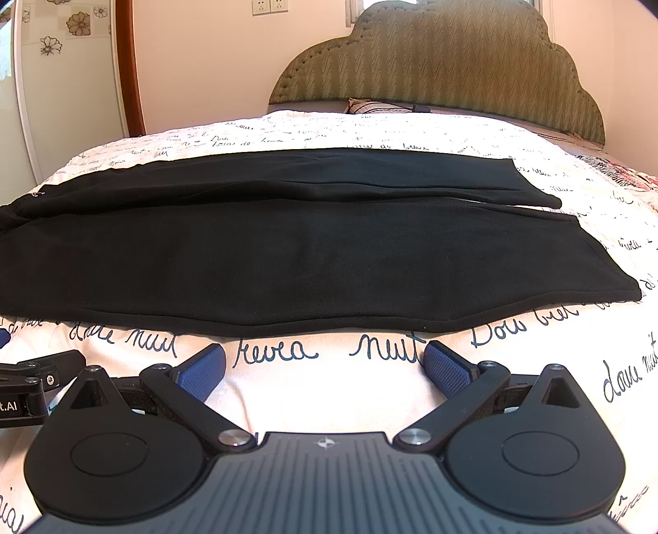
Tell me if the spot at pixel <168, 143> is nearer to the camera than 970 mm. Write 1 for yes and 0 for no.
1
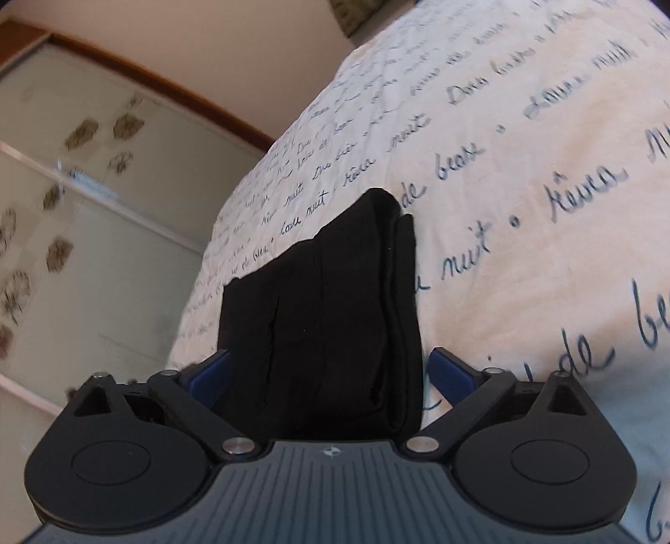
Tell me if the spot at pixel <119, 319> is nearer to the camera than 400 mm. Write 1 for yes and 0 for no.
0
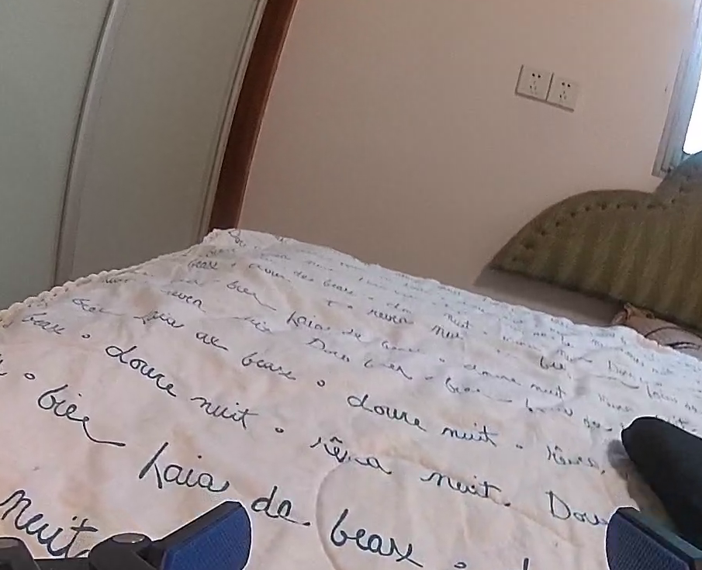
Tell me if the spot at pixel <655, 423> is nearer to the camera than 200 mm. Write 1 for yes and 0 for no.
0
